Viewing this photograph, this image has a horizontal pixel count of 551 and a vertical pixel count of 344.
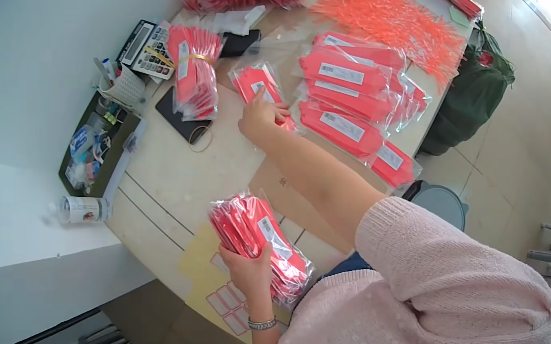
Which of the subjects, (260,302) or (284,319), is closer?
(260,302)

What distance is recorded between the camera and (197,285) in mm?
512

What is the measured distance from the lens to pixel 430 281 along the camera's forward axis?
0.464 feet

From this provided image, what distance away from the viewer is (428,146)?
107.9 cm

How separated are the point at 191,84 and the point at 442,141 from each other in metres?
1.11

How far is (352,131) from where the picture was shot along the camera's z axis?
498 millimetres

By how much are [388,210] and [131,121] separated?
61.9 centimetres

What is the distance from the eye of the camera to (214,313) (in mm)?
500

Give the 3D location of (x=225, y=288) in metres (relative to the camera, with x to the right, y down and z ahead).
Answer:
(-0.120, 0.263, 0.507)

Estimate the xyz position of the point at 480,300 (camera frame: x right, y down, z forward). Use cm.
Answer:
(13.7, 8.5, 10.3)

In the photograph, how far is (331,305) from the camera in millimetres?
322

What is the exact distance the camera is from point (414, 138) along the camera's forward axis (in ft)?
1.61

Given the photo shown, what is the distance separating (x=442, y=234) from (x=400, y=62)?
1.613 feet

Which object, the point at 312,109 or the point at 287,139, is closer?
the point at 287,139

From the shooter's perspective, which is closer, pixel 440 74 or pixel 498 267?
pixel 498 267

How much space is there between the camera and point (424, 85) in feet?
1.68

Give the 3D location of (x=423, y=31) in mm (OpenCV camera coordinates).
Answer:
(416, -423, 529)

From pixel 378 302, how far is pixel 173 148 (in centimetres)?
53.2

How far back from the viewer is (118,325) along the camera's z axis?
140.2cm

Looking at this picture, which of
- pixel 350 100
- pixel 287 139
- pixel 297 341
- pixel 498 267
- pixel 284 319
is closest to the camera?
pixel 498 267

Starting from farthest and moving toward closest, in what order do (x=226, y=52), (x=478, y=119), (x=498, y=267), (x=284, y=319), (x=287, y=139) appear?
(x=478, y=119)
(x=226, y=52)
(x=284, y=319)
(x=287, y=139)
(x=498, y=267)

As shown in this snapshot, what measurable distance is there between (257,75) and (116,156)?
0.43 metres

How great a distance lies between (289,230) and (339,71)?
0.36 meters
